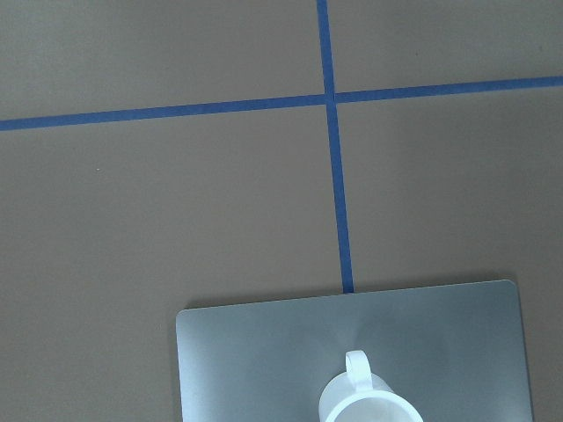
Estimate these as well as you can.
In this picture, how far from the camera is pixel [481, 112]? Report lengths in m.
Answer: 0.385
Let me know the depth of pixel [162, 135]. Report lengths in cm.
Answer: 38.4
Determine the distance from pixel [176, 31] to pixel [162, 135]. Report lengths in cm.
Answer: 10.2
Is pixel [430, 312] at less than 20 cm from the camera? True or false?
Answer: False.
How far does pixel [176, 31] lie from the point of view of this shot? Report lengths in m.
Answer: 0.389
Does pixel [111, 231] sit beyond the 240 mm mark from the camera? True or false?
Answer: True.
